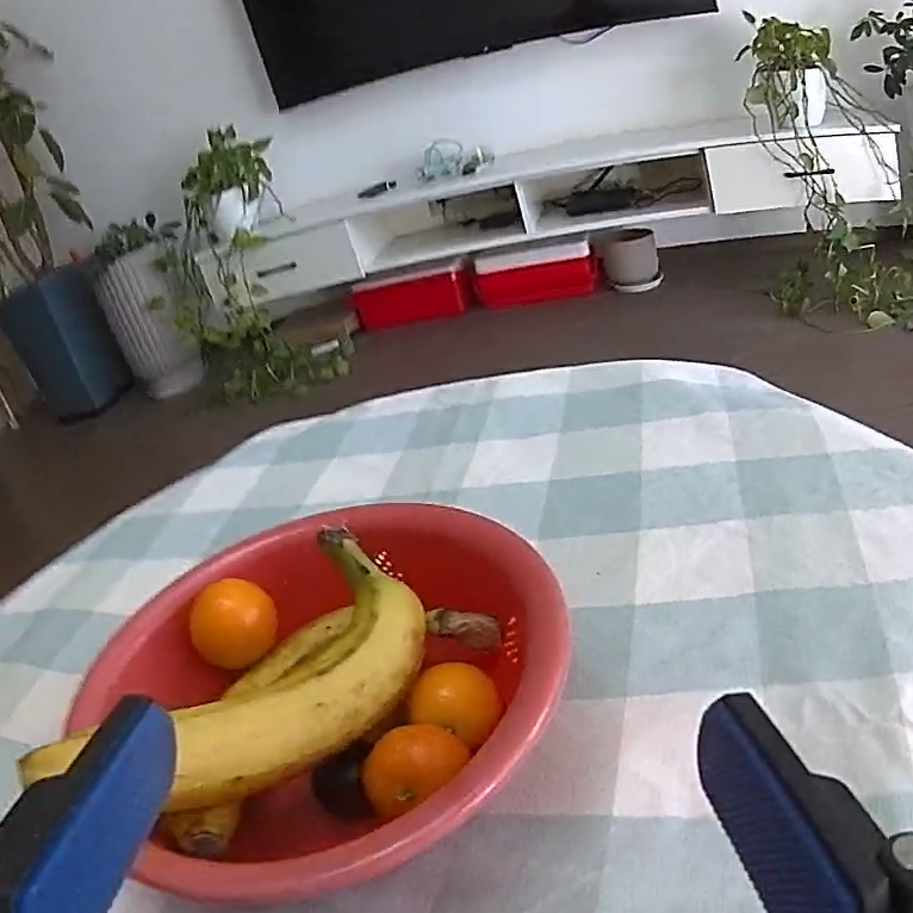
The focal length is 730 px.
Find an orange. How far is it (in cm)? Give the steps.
Pixel: (229, 620)
Opposite edges: (233, 578), (233, 670)
Size in the image = 670 − 578 = 92 px
Physical size ≈ 3.9 cm
Depth = focal length × physical size / size in the image = 730 × 3.9 / 92 = 30.9 cm
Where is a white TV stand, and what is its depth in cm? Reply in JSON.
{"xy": [719, 168], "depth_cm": 156.9}
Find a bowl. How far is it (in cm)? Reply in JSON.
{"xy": [461, 560], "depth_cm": 29.7}
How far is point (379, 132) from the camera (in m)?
2.035
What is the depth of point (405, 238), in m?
2.152
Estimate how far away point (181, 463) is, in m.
1.868
